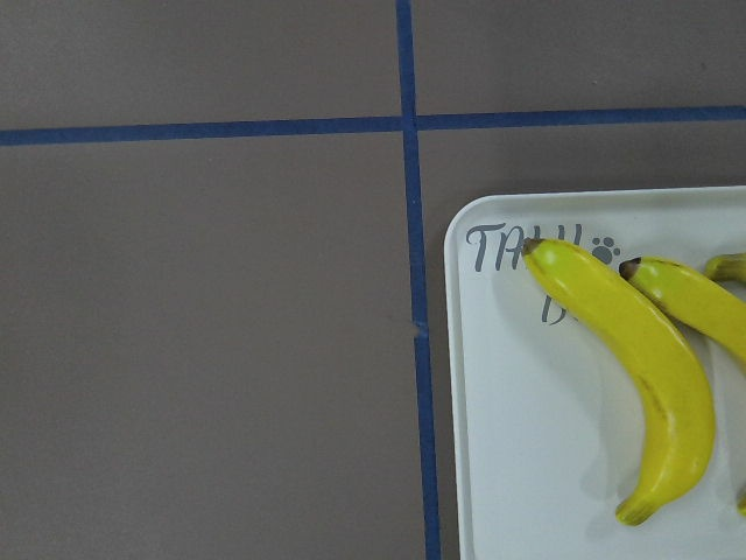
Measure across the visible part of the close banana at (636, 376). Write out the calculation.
Actual size ≈ 16.4 cm
Edges: (593, 255), (679, 497)
Size in the image = √((679 - 593)² + (497 - 255)²) = 257 px
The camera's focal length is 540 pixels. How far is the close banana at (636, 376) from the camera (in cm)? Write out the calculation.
Depth = focal length · actual size / size in the image = 540 · 16.4 / 257 = 34.5 cm
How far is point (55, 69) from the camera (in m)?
0.345
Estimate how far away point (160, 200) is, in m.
0.348
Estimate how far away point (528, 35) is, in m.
0.363
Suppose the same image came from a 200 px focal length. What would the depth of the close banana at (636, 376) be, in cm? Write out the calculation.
Depth = focal length · actual size / size in the image = 200 · 16.4 / 257 = 12.8 cm
